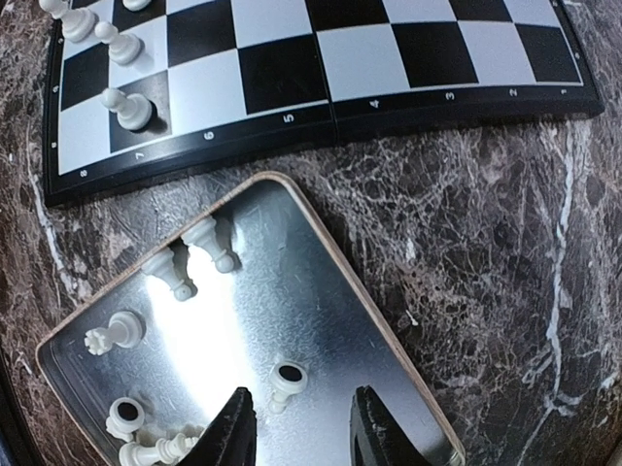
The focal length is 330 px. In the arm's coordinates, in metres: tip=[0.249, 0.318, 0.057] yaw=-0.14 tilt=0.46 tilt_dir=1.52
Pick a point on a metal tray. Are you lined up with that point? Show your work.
Metal tray: at (294, 303)
Spot straight below the gripper: (308, 356)
Error right in the picture: about -0.005 m
Error up in the picture: about 0.023 m
Picture right, in the arm's axes = (cos(yaw), sin(yaw)) = (cos(-0.14), sin(-0.14)) = (0.990, -0.140)
Picture up, in the arm's axes = (-sin(yaw), cos(yaw)) = (0.140, 0.990)
Move = error right * picture right + error up * picture up = -0.005 * (0.990, -0.140) + 0.023 * (0.140, 0.990) = (-0.002, 0.023) m
Goal = tip + move = (0.249, 0.318) + (-0.002, 0.023) = (0.247, 0.341) m
Distance to move = sqrt((-0.002)^2 + 0.023^2) = 0.023 m
Lined up (within 0.02 m)? 0.023 >= 0.02, so no
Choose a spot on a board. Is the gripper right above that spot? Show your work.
Board: at (245, 78)
Spot straight below the gripper: (308, 356)
Error right in the picture: about -0.023 m
Error up in the picture: about 0.114 m
Picture right, in the arm's axes = (cos(yaw), sin(yaw)) = (cos(-0.14), sin(-0.14)) = (0.990, -0.140)
Picture up, in the arm's axes = (-sin(yaw), cos(yaw)) = (0.140, 0.990)
Move = error right * picture right + error up * picture up = -0.023 * (0.990, -0.140) + 0.114 * (0.140, 0.990) = (-0.007, 0.116) m
Goal = tip + move = (0.249, 0.318) + (-0.007, 0.116) = (0.242, 0.434) m
Distance to move = sqrt((-0.007)^2 + 0.116^2) = 0.116 m
Lined up (within 0.02 m)? 0.116 >= 0.02, so no
